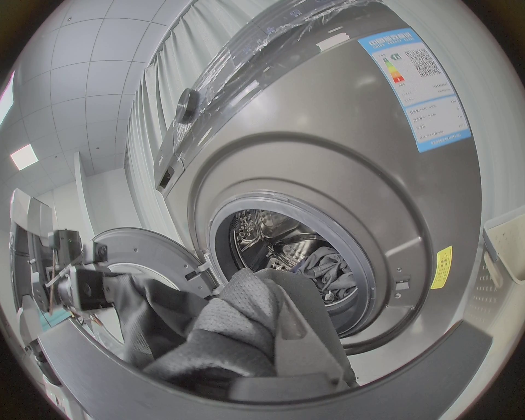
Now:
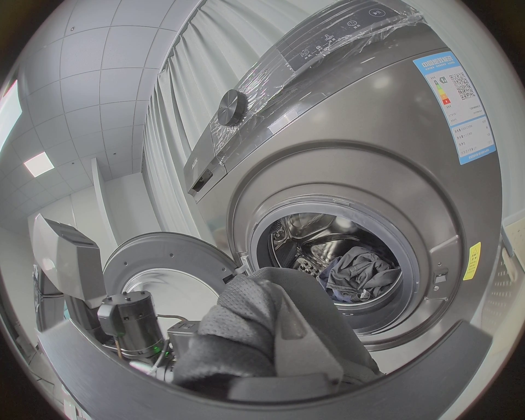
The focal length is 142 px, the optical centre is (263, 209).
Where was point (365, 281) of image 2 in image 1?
[329, 282]
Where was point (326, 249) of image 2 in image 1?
[300, 248]
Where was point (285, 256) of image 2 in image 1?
[254, 255]
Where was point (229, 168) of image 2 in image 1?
[186, 164]
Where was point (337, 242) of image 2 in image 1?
[310, 242]
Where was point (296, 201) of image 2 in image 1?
[241, 197]
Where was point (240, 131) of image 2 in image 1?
[192, 128]
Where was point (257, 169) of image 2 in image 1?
[208, 166]
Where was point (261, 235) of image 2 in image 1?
[217, 232]
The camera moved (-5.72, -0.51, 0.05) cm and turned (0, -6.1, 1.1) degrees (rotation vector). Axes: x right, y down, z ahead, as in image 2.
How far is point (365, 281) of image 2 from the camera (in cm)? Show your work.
Same point in image 1: (329, 282)
Lens distortion: too large to triangulate
Depth: about 27.8 cm
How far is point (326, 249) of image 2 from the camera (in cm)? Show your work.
Same point in image 1: (300, 248)
Lens distortion: too large to triangulate
Depth: about 52.5 cm
